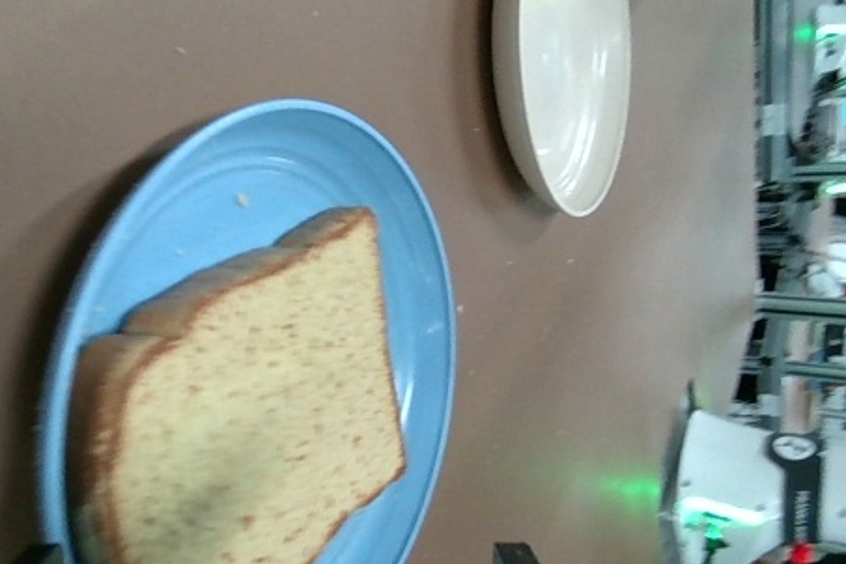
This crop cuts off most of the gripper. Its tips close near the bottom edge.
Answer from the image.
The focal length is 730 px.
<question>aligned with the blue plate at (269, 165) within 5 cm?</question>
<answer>No</answer>
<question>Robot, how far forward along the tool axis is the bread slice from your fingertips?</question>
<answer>6.0 cm</answer>
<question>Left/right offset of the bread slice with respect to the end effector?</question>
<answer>1.8 cm to the left</answer>
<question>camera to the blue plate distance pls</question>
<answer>25.3 cm</answer>
